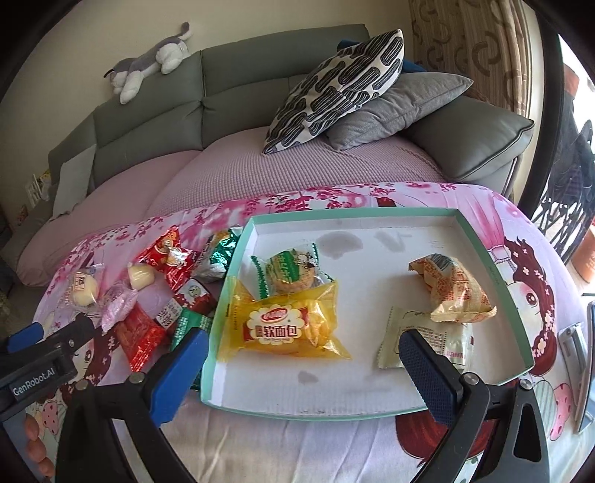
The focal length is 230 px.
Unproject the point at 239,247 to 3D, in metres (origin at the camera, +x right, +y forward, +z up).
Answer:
(-0.073, 0.261, 0.017)

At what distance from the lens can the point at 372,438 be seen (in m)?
0.131

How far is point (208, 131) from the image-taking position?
31.90 inches

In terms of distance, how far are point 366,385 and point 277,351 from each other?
0.079m

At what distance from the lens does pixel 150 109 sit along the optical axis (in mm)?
737

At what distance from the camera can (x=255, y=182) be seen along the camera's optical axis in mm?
435

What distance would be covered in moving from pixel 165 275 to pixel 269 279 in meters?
0.139

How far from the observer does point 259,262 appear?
252 millimetres

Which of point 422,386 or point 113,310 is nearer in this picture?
point 422,386

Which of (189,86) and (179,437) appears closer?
(179,437)

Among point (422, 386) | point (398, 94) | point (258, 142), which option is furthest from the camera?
point (258, 142)

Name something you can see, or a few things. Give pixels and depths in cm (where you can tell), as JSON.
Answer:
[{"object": "orange pack", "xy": [456, 289], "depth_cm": 14.9}, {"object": "phone", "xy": [588, 363]}, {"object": "yellow bread pack", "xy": [284, 327], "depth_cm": 16.2}, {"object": "green-trimmed cake pack", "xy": [294, 273], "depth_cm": 22.7}, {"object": "teal-rimmed white tray", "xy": [494, 337]}, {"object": "pale pack", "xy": [392, 340], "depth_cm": 18.0}]

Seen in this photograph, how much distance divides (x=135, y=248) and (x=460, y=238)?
523 millimetres

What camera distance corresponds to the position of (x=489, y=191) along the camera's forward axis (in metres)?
0.338

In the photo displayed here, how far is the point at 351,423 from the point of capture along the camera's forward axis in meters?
0.143

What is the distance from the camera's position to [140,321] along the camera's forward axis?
0.661 ft

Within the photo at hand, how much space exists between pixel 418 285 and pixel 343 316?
3.52 inches

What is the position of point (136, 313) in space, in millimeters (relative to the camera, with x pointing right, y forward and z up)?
(-195, 213, -61)
